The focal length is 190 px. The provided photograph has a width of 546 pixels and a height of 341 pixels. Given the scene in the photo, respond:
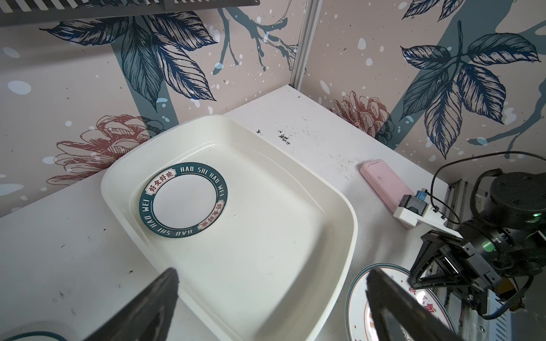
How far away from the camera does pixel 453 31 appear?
503mm

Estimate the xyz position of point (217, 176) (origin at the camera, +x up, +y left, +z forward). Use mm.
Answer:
(-24, 134, 475)

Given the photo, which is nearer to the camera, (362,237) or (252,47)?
(362,237)

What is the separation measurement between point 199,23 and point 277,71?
0.39m

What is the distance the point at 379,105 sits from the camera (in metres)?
0.72

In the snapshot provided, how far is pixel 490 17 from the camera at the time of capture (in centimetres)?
45.3

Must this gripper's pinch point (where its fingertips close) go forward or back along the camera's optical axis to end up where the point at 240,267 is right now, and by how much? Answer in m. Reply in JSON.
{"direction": "forward", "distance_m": 0.288}

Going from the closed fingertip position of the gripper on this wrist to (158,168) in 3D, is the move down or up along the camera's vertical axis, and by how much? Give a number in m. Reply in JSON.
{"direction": "up", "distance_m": 0.045}

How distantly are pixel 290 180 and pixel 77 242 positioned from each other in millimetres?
453

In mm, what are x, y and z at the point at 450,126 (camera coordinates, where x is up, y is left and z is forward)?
(117, -565, 606)

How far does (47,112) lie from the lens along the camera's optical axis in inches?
14.19

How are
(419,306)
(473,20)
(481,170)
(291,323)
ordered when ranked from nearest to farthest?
(419,306) < (291,323) < (473,20) < (481,170)

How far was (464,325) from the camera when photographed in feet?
1.26

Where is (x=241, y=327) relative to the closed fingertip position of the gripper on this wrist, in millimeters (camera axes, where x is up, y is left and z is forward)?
(-204, 51, 231)

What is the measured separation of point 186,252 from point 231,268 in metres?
0.10

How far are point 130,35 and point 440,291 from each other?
2.723 feet

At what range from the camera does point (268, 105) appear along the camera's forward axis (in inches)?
29.71

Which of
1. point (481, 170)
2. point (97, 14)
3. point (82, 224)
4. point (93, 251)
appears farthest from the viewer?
point (481, 170)

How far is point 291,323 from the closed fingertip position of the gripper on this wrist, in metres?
0.31

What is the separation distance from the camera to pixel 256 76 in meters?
0.73

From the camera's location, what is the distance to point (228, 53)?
589 millimetres

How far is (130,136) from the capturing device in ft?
1.63

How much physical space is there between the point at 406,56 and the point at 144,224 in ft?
2.70

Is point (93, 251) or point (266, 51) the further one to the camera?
point (266, 51)

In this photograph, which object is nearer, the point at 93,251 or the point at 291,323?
the point at 291,323

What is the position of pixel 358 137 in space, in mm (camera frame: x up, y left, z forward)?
(102, -324, 716)

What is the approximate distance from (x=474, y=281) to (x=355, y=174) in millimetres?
338
